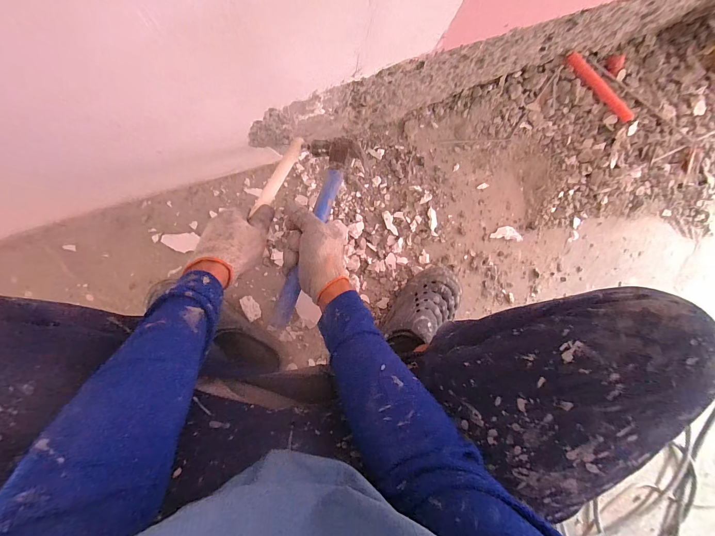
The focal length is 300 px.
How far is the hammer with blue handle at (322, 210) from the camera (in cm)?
46.4
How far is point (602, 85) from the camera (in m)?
0.64
